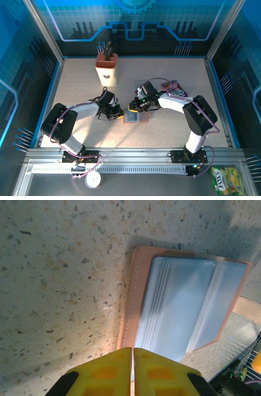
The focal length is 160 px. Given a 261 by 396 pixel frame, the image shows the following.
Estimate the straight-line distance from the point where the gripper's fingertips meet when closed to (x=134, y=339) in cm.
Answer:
1.4

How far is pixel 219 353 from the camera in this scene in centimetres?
30.4

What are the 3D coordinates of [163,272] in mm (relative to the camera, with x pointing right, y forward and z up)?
(19, 91, 15)

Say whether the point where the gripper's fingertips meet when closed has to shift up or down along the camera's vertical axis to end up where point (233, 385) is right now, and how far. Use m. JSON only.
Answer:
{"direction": "down", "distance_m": 0.180}

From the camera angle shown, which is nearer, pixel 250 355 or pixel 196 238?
pixel 196 238

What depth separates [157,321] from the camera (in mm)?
105

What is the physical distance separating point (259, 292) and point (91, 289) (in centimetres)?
35.0

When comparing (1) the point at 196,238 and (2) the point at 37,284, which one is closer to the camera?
(2) the point at 37,284

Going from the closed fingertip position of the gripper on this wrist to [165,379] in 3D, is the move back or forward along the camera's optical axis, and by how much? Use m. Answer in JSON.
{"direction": "back", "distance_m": 0.033}

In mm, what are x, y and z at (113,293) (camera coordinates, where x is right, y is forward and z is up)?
(-10, 90, 3)

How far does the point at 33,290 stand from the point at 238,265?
0.550 feet

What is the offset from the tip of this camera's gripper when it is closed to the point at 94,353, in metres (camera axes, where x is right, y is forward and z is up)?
(-0.024, 0.007, -0.001)

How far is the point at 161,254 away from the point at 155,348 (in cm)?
6.7

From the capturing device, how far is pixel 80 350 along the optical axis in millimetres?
92

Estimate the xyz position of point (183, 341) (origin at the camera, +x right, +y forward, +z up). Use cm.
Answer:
(4.6, 13.8, -3.8)

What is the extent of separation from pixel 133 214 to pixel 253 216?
0.501 feet

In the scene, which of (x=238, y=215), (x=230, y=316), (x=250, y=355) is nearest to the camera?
(x=238, y=215)

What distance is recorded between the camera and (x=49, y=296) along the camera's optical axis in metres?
0.07

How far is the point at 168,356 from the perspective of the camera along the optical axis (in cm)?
13.1

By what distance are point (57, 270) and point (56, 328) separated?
0.096 feet

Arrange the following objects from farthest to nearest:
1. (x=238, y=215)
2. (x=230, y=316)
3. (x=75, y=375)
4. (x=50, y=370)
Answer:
(x=230, y=316)
(x=238, y=215)
(x=50, y=370)
(x=75, y=375)

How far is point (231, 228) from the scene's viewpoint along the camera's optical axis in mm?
142

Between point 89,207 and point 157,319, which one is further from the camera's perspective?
point 157,319

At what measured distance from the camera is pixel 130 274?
8.9 centimetres

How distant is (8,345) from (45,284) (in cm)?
3.0

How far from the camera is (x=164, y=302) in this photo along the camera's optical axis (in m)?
0.10

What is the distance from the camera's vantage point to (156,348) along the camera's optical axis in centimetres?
11.7
